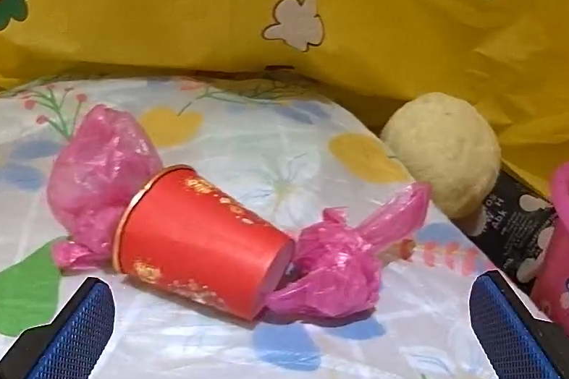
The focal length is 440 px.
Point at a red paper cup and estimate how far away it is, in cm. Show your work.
Location: (182, 239)
Edges: (171, 291), (234, 200)
Span in pixels = √((234 - 171)² + (291 - 200)²) = 111 px
Physical span ≈ 6.1 cm
Depth = focal length · physical span / span in pixels = 440 · 6.1 / 111 = 24.2 cm
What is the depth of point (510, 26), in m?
0.530
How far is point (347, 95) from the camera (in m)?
0.506
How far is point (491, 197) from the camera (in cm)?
52.9
